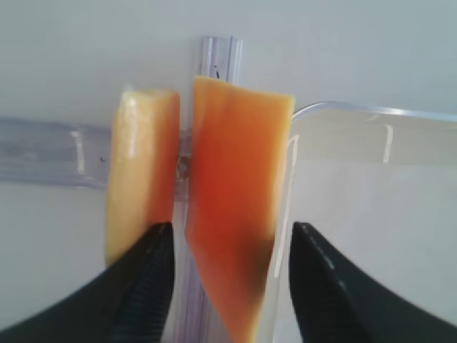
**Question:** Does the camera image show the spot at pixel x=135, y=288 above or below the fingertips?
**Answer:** In the camera image, the spot at pixel x=135, y=288 is below the fingertips.

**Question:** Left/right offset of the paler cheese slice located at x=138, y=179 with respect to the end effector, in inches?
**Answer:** The lateral shift required before the jaws line up with the paler cheese slice located at x=138, y=179 is 1.0in left.

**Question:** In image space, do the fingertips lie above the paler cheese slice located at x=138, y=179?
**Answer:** No.

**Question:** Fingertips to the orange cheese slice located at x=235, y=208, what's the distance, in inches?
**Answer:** The Euclidean distance from the gripper fingertips to the orange cheese slice located at x=235, y=208 is 0.4in.

